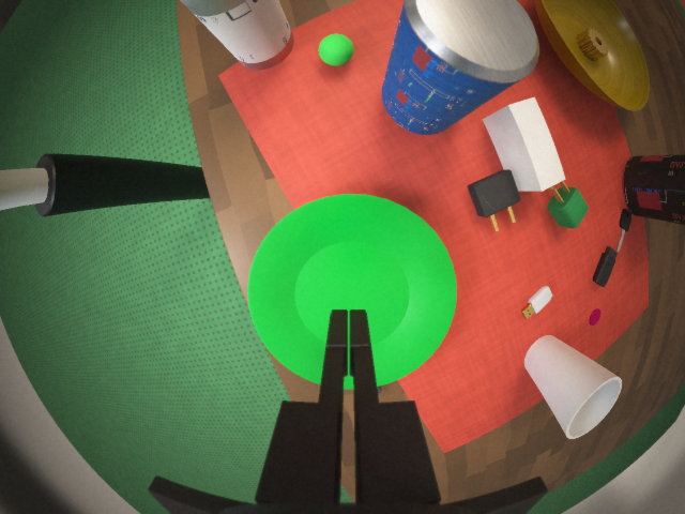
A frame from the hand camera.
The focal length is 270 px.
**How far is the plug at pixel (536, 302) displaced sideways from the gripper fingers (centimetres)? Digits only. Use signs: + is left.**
-18.4

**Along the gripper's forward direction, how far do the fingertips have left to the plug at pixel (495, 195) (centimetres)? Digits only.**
5.8

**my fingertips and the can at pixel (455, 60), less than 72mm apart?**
nope

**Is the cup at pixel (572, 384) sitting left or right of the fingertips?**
right

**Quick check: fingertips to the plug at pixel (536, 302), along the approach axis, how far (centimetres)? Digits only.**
6.2

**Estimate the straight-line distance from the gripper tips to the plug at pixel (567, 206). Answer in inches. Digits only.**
8.1

